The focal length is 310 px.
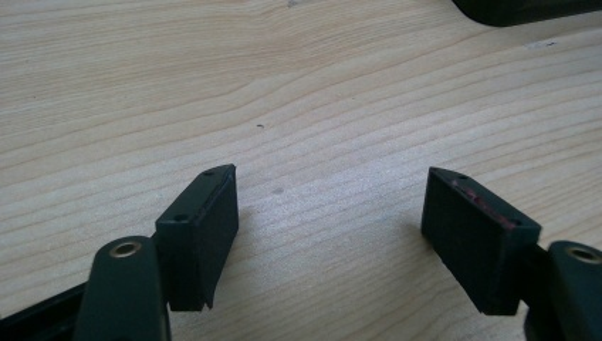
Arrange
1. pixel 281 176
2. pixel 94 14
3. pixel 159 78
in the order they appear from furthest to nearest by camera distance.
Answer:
pixel 94 14 → pixel 159 78 → pixel 281 176

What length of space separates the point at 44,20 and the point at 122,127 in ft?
0.290

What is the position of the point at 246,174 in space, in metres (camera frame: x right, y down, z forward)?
(-0.021, 0.001, 0.120)

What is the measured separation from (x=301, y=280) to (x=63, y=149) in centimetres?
10.7

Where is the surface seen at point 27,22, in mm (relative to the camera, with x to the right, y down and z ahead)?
(-141, -77, 158)

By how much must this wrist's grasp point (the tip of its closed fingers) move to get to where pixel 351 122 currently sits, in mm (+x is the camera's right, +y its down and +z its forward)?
(12, -28, 20)

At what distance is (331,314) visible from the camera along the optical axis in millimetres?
97

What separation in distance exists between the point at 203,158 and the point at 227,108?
1.04 inches

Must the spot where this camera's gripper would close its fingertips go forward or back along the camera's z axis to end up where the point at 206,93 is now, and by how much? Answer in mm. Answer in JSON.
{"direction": "forward", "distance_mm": 26}

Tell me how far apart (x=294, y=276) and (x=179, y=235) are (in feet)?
0.167

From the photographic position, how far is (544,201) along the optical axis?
11.8 cm

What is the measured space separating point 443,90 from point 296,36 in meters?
0.078

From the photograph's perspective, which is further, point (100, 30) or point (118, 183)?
point (100, 30)

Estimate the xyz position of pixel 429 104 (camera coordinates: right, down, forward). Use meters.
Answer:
(0.058, -0.030, 0.140)

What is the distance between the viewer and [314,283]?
102 millimetres

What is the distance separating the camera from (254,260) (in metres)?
0.105

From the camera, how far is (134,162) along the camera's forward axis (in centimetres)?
12.1

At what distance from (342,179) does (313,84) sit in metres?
0.050

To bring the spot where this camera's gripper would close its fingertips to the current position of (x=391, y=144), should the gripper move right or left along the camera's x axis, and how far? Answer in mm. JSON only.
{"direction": "right", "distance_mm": 28}

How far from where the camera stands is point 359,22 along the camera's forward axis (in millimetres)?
166

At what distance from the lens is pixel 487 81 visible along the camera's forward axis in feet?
0.486

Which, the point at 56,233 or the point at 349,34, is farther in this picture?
the point at 349,34

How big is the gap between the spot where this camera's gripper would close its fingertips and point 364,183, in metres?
0.016

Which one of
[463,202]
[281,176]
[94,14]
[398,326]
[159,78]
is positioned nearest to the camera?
[463,202]

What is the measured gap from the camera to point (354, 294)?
100 mm

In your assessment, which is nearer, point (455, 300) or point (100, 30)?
point (455, 300)

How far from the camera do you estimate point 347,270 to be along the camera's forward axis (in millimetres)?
104
